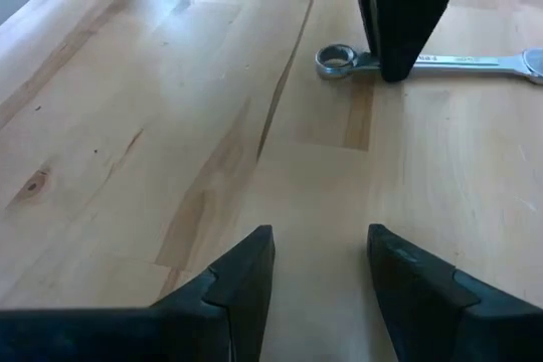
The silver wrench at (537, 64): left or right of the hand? right
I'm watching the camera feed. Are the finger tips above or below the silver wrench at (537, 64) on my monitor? below
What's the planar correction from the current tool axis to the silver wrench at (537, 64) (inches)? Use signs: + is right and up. 4.0, 2.2
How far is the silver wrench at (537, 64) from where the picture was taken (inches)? 5.8
